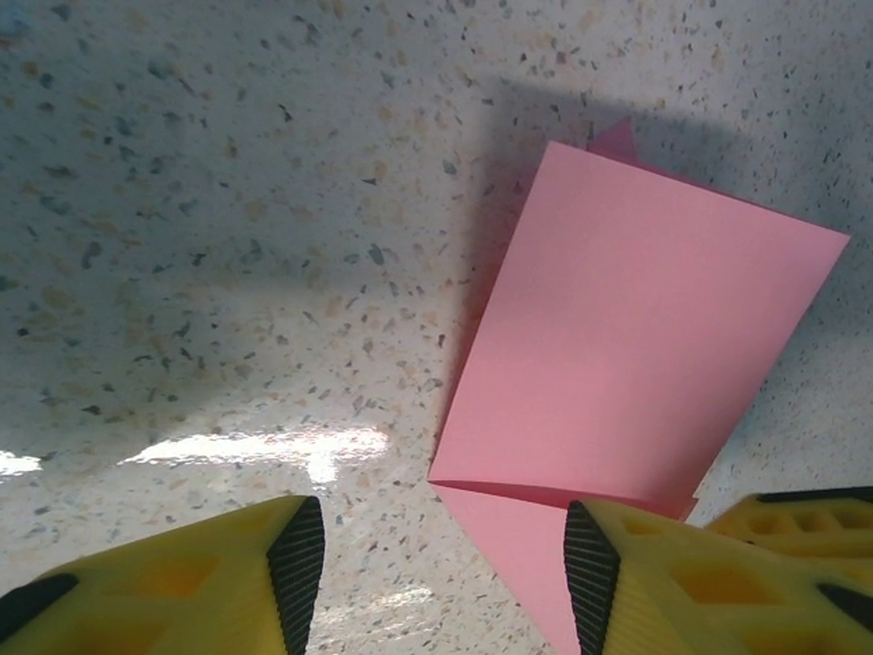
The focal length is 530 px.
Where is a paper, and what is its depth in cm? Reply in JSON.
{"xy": [649, 296], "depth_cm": 14.1}
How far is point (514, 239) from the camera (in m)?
0.128
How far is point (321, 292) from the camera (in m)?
0.116
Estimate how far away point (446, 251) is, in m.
0.129
